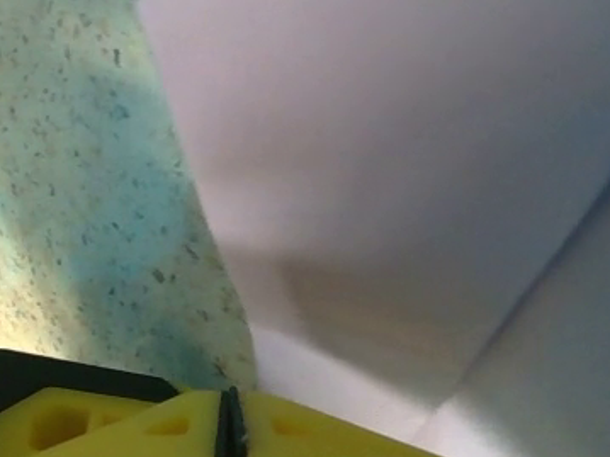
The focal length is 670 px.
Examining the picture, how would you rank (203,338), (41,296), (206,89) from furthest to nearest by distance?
(41,296)
(203,338)
(206,89)

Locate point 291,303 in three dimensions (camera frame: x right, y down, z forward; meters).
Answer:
(-0.003, 0.013, 0.119)

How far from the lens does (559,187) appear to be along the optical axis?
0.082 metres

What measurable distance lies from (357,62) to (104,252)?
0.091 metres

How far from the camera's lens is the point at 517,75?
0.264ft

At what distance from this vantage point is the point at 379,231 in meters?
0.102

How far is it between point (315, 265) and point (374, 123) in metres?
0.028

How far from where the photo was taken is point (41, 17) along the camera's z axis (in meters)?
0.148

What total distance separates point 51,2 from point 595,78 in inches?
4.63

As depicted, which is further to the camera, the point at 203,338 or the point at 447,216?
the point at 203,338

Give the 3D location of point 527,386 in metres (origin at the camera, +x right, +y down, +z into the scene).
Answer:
(0.029, 0.021, 0.093)

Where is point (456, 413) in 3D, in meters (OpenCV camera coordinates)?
(0.022, 0.027, 0.103)

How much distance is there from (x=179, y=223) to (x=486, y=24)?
0.076 meters

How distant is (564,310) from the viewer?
8.6 cm

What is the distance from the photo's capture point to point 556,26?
0.249 ft

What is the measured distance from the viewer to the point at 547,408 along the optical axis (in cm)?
9.2

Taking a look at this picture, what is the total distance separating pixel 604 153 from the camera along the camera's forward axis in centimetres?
7.7

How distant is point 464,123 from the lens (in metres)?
0.087

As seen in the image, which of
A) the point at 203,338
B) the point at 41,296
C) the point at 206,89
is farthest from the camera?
the point at 41,296

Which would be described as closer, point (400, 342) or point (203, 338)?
point (400, 342)

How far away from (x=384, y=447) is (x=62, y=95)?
0.380 feet

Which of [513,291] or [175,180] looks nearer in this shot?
[513,291]
